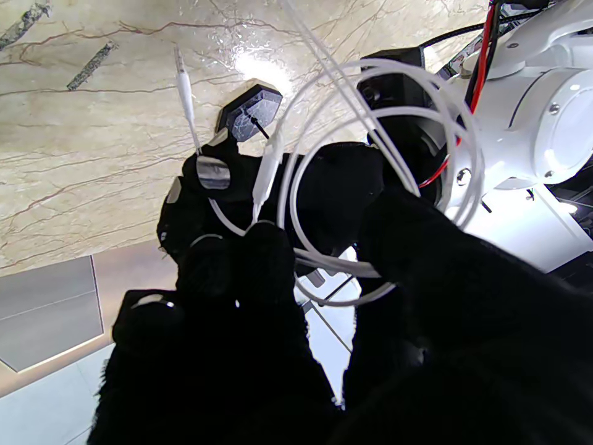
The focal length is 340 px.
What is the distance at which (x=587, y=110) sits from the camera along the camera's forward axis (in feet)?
0.721

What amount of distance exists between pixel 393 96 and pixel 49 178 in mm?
319

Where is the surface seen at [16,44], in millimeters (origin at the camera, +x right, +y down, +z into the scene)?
(-176, -112, 202)

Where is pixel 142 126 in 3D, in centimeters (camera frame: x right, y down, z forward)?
(-15.7, -9.8, 33.8)

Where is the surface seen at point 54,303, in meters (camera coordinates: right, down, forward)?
(-0.350, 0.116, 0.470)

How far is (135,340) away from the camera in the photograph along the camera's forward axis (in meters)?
0.080

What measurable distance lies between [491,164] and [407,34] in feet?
1.362

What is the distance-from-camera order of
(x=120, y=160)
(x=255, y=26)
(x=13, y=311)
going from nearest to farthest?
(x=255, y=26) < (x=120, y=160) < (x=13, y=311)

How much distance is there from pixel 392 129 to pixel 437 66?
0.699 m

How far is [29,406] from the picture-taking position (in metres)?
0.384

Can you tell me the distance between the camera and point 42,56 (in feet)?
0.717

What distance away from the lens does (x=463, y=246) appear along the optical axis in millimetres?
69

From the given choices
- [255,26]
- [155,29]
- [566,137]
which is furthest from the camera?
[255,26]

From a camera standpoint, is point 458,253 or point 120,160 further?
point 120,160

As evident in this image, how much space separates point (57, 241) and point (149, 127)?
0.206 meters

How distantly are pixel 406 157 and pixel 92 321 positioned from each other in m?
0.510

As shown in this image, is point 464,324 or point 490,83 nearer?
point 464,324

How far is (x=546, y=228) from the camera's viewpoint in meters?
3.836

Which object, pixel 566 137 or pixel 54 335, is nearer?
pixel 566 137

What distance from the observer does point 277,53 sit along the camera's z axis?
0.380 metres

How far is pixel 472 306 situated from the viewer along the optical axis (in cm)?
6.3

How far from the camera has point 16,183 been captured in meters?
0.295

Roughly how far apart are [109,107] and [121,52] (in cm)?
5.5
